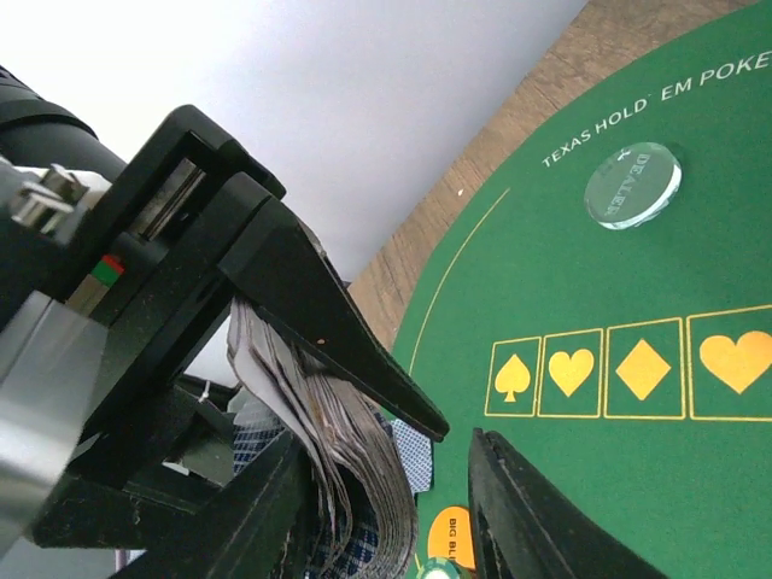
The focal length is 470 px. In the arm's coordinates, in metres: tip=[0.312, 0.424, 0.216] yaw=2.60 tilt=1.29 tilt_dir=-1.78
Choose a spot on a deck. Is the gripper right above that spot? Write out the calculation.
Deck: at (385, 492)
Going straight down, the gripper lands at: (391, 459)
Offset right in the image ≈ -0.001 m
Offset up in the image ≈ -0.006 m
Image right, in the arm's axes = (cos(yaw), sin(yaw)) = (cos(2.60), sin(2.60)) = (-0.857, 0.516)
Image up, in the arm's axes = (-sin(yaw), cos(yaw)) = (-0.516, -0.857)
Move = offset right × image right + offset up × image up = -0.001 × (-0.857, 0.516) + (-0.006) × (-0.516, -0.857) = (0.004, 0.005) m
Goal = tip + move = (0.312, 0.424) + (0.004, 0.005) = (0.316, 0.429) m
Length of the move = √(0.004² + 0.005²) = 0.006 m
Lined up (within 0.02 m)? 0.006 < 0.02, so yes
